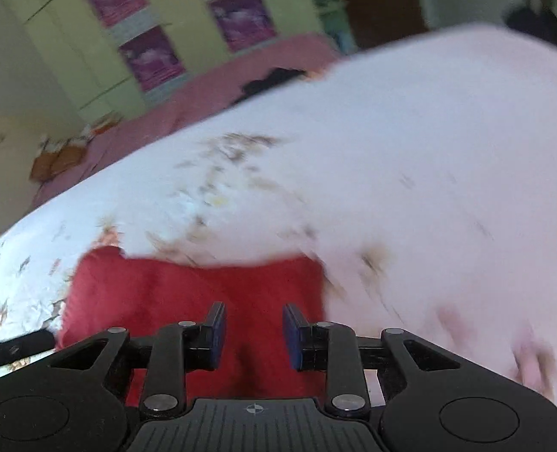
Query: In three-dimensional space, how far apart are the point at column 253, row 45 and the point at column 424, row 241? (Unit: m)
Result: Approximately 2.252 meters.
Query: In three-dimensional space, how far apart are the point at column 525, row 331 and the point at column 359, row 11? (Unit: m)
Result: Approximately 2.831 meters.
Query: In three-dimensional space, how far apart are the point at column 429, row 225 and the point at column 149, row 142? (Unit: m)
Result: Approximately 1.462 meters.
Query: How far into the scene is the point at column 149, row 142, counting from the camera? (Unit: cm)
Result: Roughly 144.9 centimeters from the viewpoint.
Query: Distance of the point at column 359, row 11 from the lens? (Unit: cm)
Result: 222.3 centimeters or so.
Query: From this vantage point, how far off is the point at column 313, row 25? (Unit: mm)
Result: 2015 millimeters.
